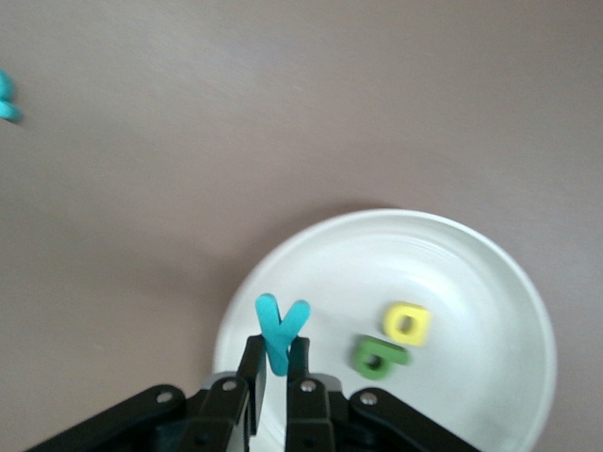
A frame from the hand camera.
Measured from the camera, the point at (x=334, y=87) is 21.8 cm away.
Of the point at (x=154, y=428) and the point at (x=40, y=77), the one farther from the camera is the point at (x=40, y=77).
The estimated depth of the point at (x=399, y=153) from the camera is 22.3 cm.
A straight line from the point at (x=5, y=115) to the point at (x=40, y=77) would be 2.9 cm long.
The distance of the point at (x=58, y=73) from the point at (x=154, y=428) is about 21.2 cm.
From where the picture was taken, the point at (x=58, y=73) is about 21.3 cm away.
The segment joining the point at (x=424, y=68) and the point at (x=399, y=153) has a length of 5.2 cm.
